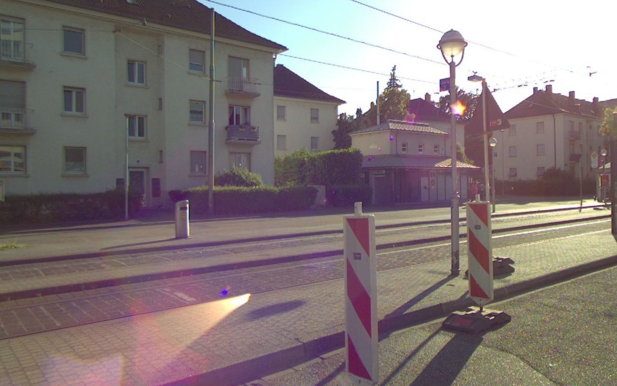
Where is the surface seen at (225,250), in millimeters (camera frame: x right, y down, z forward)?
(-1994, 1337, 11706)

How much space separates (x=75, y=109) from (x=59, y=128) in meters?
1.30

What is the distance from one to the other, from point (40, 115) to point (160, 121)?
5864 millimetres

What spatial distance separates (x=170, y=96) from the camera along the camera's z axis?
89.5 ft

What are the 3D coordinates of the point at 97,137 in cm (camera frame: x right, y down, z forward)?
(-1075, -273, 2507)

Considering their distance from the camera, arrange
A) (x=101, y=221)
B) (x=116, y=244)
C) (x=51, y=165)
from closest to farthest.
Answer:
(x=116, y=244) < (x=101, y=221) < (x=51, y=165)

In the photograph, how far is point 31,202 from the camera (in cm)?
1970

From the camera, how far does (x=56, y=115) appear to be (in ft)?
78.5

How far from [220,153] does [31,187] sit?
32.2ft

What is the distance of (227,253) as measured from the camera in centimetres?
1108

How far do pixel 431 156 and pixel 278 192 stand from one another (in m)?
15.8

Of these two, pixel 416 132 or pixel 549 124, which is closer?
pixel 416 132

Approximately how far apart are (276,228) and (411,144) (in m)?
22.7

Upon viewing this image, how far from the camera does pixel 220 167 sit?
1147 inches

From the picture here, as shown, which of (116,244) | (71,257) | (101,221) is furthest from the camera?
(101,221)

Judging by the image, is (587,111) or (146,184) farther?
(587,111)

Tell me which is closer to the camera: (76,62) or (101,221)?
(101,221)

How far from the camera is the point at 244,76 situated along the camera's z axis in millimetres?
30181

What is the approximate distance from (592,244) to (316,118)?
138 feet

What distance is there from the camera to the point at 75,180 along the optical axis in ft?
80.2

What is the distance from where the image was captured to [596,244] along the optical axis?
995cm

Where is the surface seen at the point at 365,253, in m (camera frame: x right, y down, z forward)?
(1.25, 1.28, 10.33)

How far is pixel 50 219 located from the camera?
20341mm
